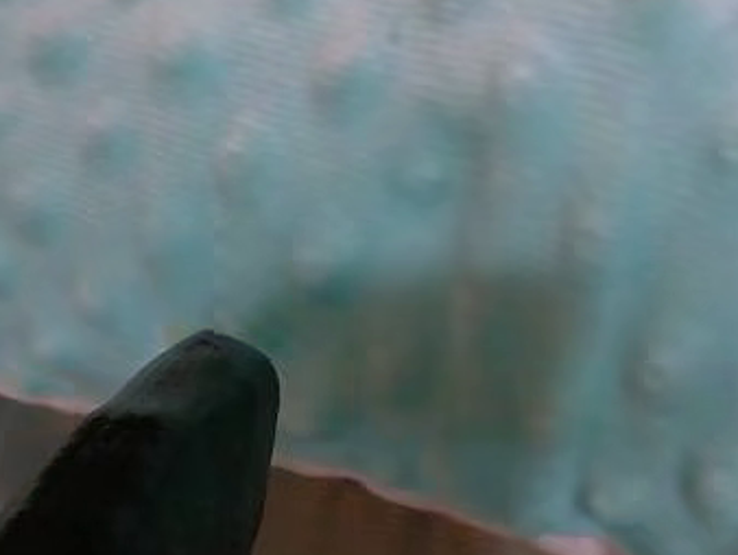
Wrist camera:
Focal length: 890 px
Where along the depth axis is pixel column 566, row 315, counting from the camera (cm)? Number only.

10.5

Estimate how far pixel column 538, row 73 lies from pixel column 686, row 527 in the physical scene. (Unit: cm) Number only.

6.3

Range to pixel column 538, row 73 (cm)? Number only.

9.7

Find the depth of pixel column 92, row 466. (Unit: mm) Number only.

72

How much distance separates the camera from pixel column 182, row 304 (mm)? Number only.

132

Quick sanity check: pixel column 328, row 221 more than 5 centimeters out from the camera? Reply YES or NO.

YES.

